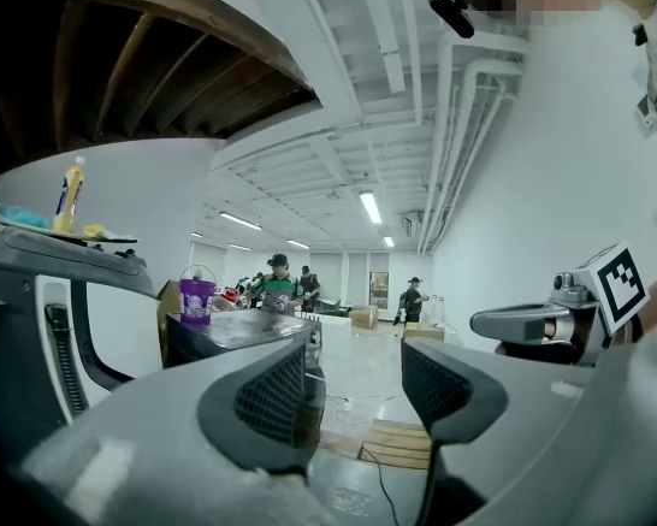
[request] What's nearer the camera in this picture, point 384,314 or point 426,332?
[reply] Point 426,332.
[request] Can you tell how far point 217,118 is from the camera?
[reply] 127 cm.
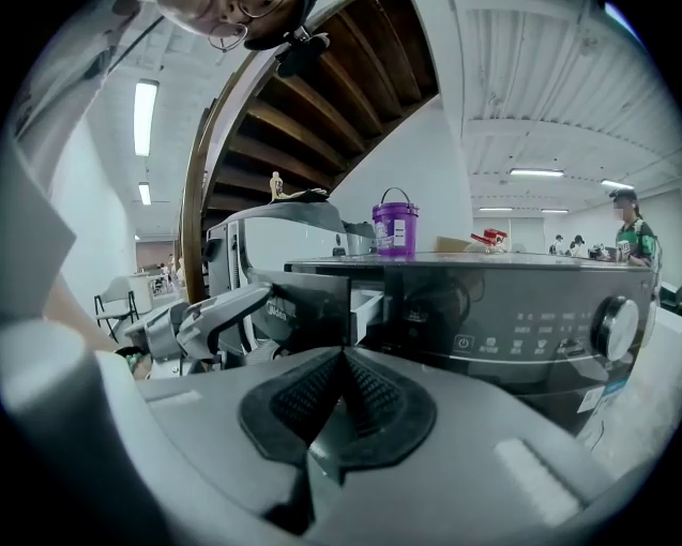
[request] What's nearer the camera in this picture, point 436,234 or the purple bucket seen at 394,228?
[reply] The purple bucket seen at 394,228.
[request] Can you tell how far point 223,230 is from the camera?
[reply] 60 cm.
